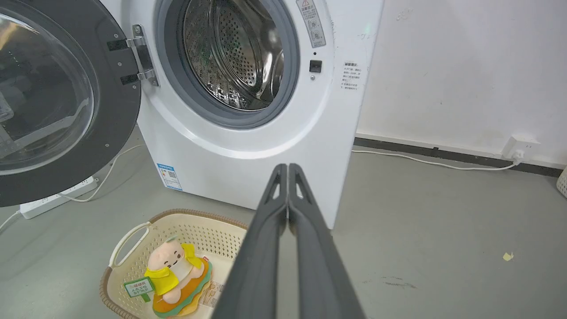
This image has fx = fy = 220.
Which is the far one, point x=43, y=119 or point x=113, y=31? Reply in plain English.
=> It would be point x=113, y=31.
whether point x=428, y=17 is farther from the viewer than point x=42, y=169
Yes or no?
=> yes
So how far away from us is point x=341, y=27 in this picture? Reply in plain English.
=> 346 millimeters, roughly.
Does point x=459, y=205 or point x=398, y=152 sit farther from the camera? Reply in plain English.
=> Probably point x=398, y=152.
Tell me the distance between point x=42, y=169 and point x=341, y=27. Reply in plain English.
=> Straight line: 631 millimeters.
